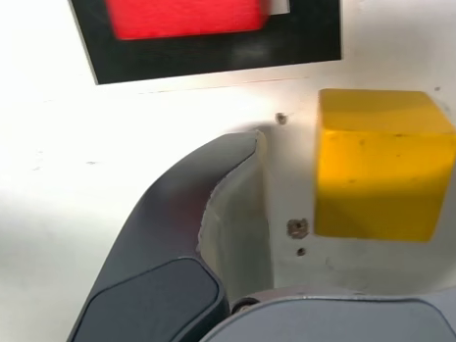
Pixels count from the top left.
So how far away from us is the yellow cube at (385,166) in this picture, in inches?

4.5

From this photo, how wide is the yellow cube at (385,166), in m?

0.040

